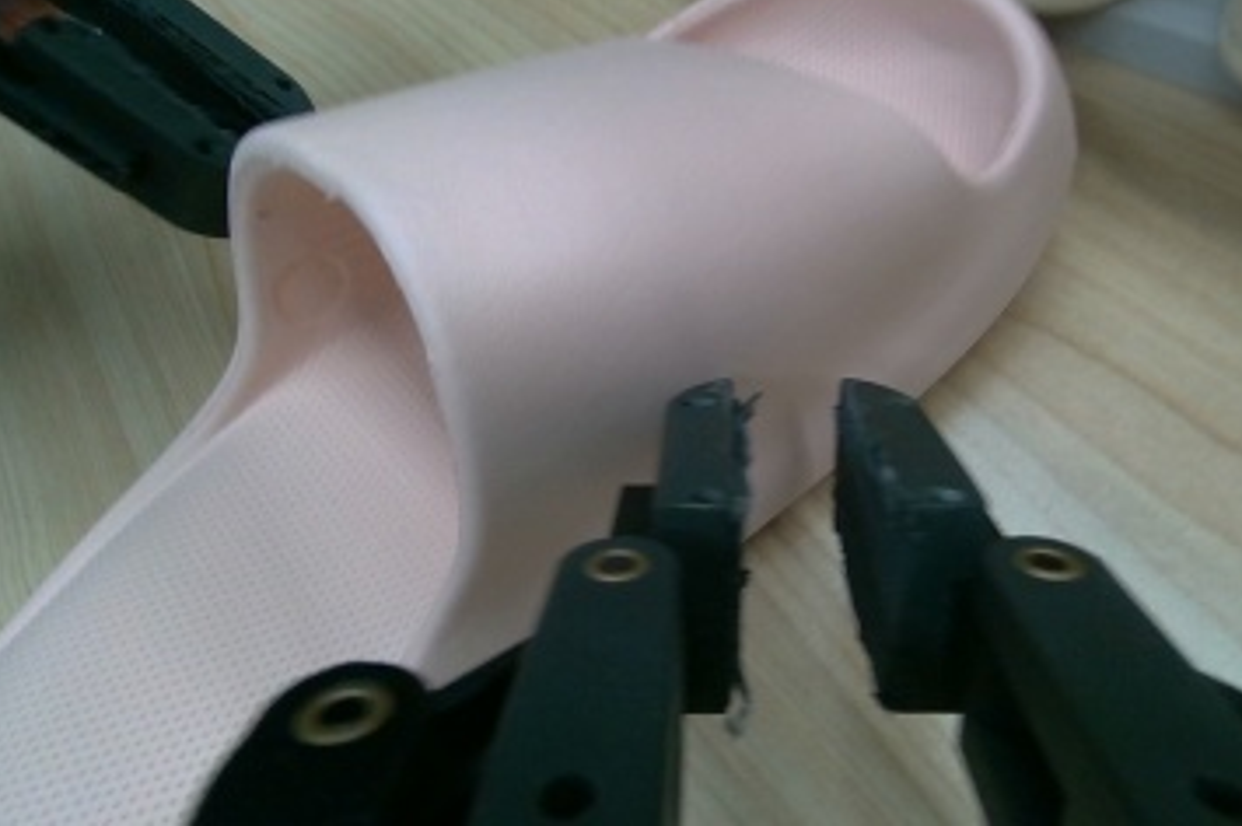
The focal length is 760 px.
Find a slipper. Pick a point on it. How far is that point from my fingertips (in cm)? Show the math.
Where the fingertips would meet: at (786, 449), depth: about 11.2 cm
Slipper: at (746, 197), depth: about 10.3 cm
Forward = object depth - fingertip depth = 10.3 - 11.2 = -0.9 cm
Right of the fingertips: about -0.6 cm
Down from the fingertips: about -3.5 cm
Distance = sqrt(forward^2 + right^2 + down^2) = sqrt((-0.9)^2 + (-0.6)^2 + (-3.5)^2) = 3.7 cm
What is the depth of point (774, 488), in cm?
11.9
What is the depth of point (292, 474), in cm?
14.2
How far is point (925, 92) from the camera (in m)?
0.145
